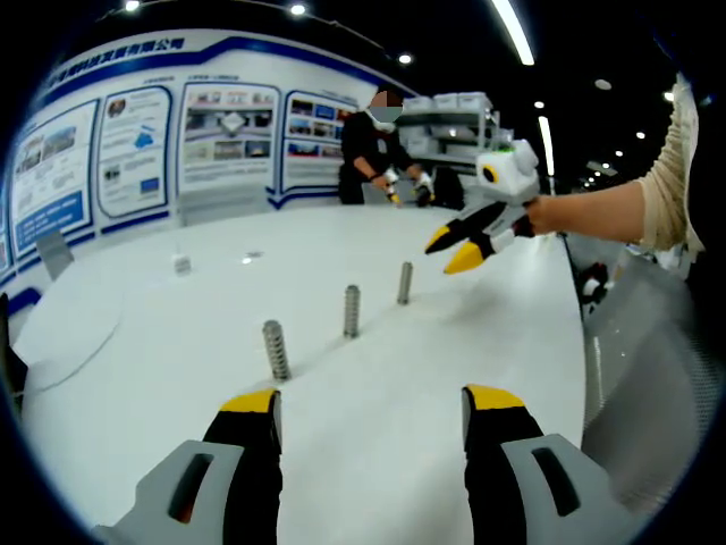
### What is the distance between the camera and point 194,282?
The distance from the camera to point 194,282 is 342 millimetres.

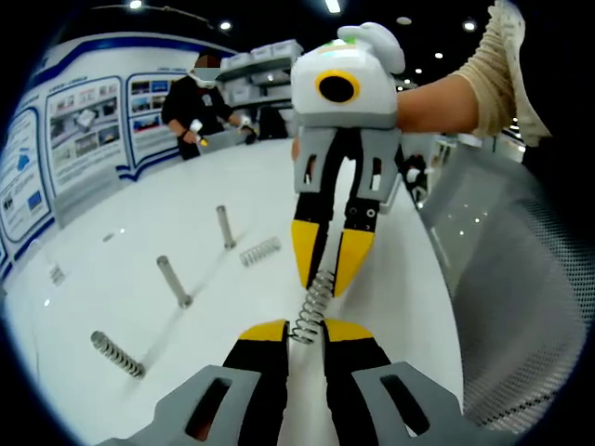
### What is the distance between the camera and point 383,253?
The distance from the camera to point 383,253 is 231 millimetres.

